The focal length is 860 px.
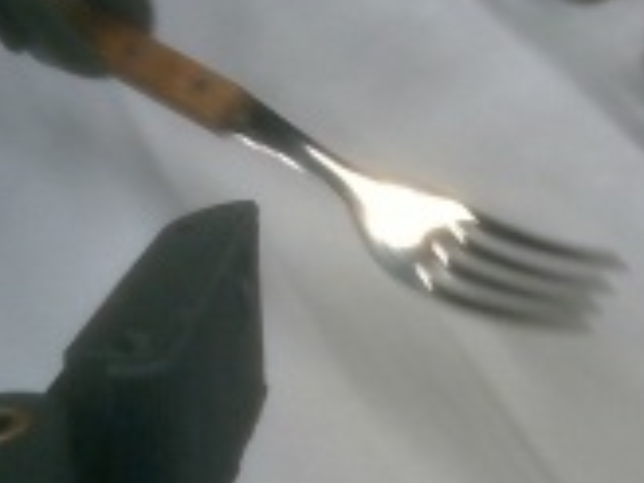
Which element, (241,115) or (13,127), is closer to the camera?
(241,115)

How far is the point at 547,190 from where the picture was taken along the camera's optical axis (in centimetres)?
24.5

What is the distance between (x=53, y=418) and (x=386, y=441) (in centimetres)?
15.5

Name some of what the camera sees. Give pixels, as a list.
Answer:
- tines (496, 261)

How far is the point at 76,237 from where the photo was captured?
26.2cm

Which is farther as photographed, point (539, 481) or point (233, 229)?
point (539, 481)

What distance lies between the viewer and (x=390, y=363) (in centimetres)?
22.5

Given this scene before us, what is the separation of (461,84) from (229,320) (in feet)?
0.664

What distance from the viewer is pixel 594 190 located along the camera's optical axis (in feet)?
0.797

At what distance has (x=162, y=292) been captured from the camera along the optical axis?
81 millimetres

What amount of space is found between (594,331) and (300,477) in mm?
84

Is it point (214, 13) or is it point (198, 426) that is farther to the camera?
point (214, 13)

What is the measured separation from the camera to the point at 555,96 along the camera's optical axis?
264 millimetres

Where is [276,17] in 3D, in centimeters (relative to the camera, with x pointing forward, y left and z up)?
(30.1, 1.5, 7.9)

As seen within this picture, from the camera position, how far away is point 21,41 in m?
0.223

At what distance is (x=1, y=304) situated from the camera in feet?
0.832

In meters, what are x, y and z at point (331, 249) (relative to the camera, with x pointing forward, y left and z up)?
(0.246, -0.004, -0.002)

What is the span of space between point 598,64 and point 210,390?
0.737 feet
